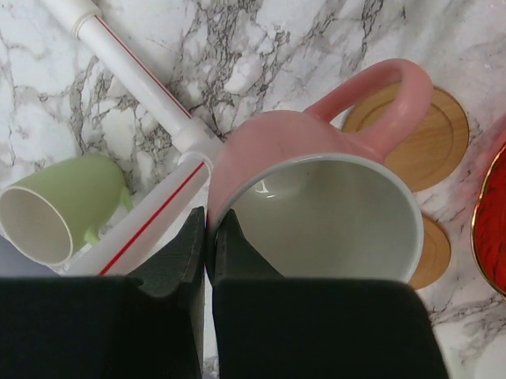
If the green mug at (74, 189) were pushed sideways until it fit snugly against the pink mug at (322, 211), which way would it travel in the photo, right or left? Right.
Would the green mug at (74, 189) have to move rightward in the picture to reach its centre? Yes.
